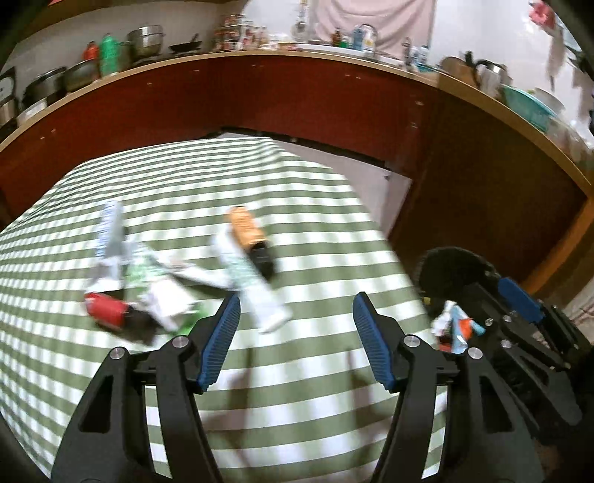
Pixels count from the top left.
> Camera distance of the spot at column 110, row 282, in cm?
14.4 centimetres
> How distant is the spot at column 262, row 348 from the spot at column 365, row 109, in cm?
158.2 centimetres
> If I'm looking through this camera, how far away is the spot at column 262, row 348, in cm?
14.1 centimetres
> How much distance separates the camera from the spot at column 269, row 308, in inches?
6.2 inches
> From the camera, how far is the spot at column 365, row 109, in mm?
1311 millimetres
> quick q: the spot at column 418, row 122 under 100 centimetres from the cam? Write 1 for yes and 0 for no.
1
